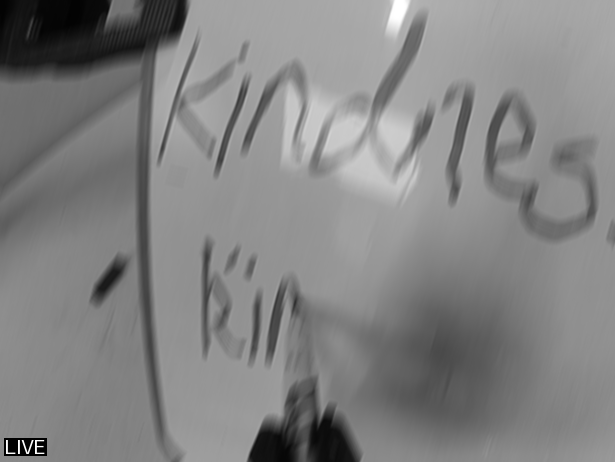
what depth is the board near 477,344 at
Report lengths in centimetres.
about 12.1 cm
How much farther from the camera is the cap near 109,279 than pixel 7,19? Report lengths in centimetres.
about 21.9 cm
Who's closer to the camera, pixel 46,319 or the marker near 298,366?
the marker near 298,366
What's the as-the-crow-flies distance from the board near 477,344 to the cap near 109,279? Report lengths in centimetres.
about 32.0 cm
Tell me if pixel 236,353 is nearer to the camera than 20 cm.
yes
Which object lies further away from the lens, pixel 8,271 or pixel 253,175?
pixel 8,271
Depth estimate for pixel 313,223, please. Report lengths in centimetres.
about 13.0 cm
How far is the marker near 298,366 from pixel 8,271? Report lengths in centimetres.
about 42.9 cm
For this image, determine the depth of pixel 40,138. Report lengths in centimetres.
about 50.5 cm
